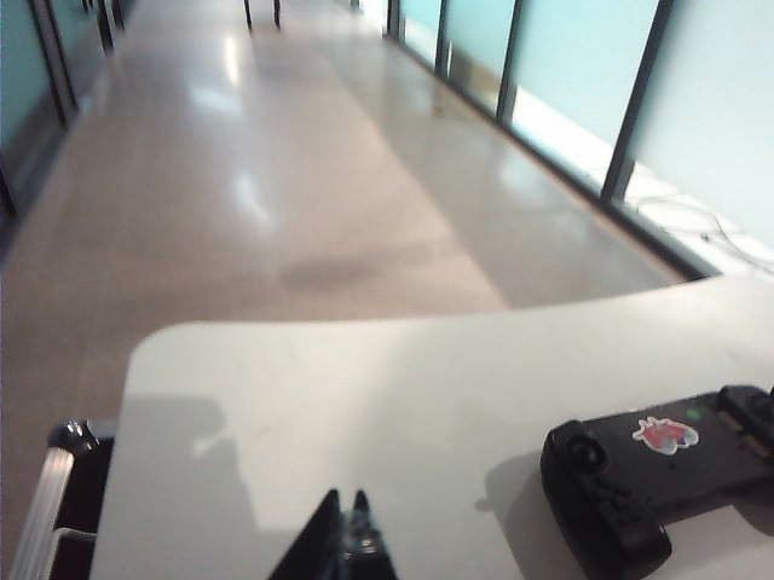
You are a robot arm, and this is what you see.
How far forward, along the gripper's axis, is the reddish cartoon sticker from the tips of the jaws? ~9.8 inches.
